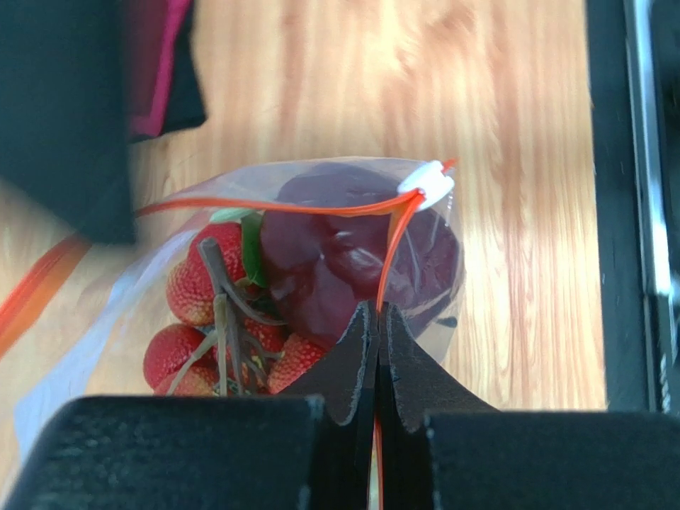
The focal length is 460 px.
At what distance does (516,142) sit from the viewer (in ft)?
1.195

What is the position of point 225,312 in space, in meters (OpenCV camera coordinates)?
(-0.041, 0.021, 0.169)

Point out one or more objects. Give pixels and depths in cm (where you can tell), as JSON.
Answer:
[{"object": "orange-red zipper", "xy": [273, 203]}, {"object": "dark red fruit", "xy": [347, 256], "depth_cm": 15.4}, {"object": "white slider", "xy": [427, 183], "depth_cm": 14.6}]

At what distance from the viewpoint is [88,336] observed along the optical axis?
0.418 m

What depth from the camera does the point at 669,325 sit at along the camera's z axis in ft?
1.049

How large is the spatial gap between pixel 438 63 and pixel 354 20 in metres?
0.087

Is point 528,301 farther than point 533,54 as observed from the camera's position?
No

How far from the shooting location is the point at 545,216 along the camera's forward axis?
1.151 feet

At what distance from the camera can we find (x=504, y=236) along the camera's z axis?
1.165 feet

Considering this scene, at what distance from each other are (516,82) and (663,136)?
12.2cm

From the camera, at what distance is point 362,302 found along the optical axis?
144 mm

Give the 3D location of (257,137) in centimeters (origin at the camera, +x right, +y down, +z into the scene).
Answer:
(-7.1, -10.3, 41.3)

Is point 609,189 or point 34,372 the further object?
point 34,372

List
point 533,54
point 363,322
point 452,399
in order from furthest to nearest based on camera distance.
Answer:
point 533,54 → point 363,322 → point 452,399

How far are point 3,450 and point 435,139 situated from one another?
45.6 cm

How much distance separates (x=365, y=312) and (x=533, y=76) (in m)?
0.328

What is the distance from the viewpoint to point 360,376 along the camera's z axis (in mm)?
88

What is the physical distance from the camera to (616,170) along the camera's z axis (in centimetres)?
34.6
